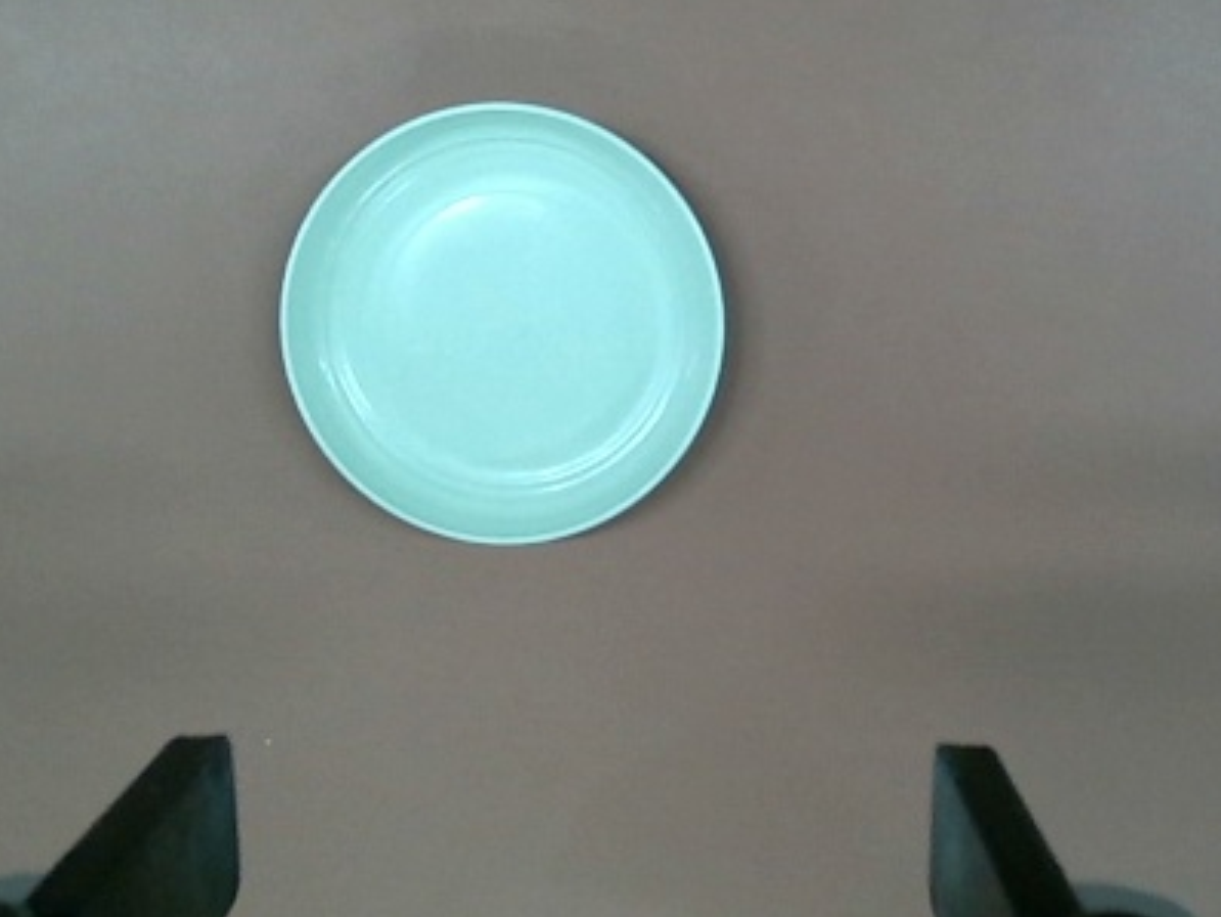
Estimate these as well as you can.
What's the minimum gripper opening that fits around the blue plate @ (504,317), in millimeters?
I'd put it at 198 millimeters.
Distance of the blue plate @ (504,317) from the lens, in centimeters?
54.8 centimeters, roughly.
